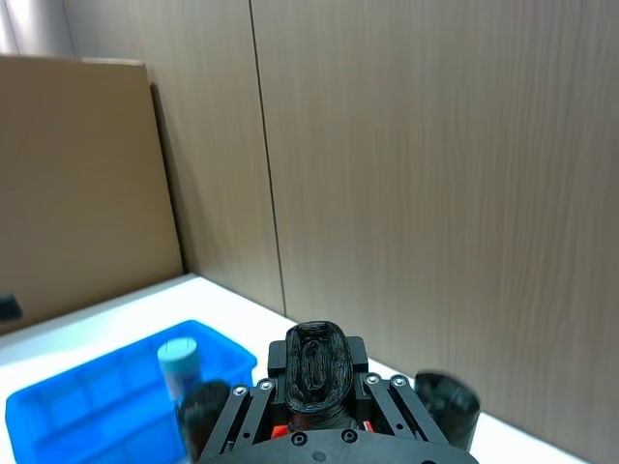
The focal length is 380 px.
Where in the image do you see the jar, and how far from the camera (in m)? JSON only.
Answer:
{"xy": [181, 371], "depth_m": 0.470}

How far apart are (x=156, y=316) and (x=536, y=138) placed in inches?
28.33

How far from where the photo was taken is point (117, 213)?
2.851 feet

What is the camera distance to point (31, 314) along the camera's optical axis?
2.572ft

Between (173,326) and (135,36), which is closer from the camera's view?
(173,326)

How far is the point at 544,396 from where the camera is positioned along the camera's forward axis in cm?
39.1

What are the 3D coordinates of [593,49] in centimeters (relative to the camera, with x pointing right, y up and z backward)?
(22.2, 14.2, -29.4)

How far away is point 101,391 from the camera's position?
50.3cm

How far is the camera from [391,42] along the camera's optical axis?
42.3 cm

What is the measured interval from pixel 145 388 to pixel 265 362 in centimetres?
17.5

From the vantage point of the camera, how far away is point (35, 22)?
1.141 meters

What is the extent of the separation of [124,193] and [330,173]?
562 mm

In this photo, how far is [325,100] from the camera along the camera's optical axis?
0.517 metres

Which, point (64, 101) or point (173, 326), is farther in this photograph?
point (64, 101)

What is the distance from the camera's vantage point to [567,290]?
1.143 ft

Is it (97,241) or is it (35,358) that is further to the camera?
(97,241)

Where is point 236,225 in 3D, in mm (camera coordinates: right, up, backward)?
(-144, 13, -768)

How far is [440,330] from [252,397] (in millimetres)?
379
